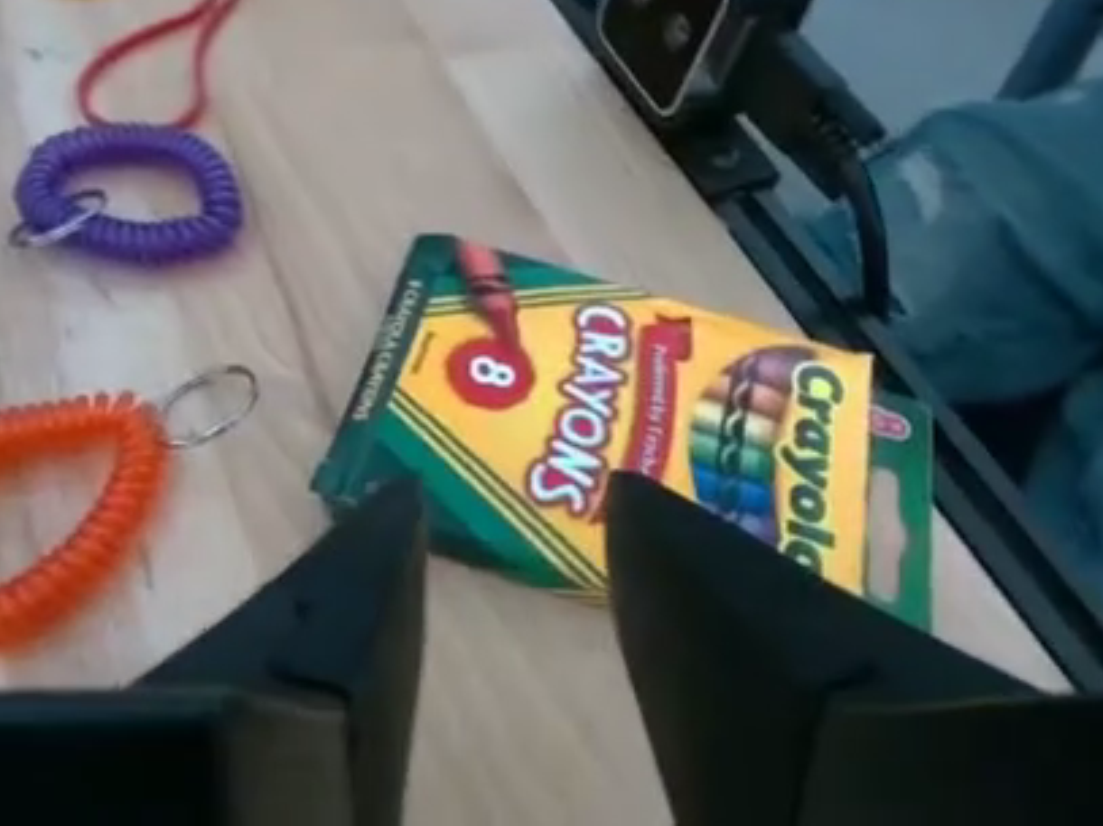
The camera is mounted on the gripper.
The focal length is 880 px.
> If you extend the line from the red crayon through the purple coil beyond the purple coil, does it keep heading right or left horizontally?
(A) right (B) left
B
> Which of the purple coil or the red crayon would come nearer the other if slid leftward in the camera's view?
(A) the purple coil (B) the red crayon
B
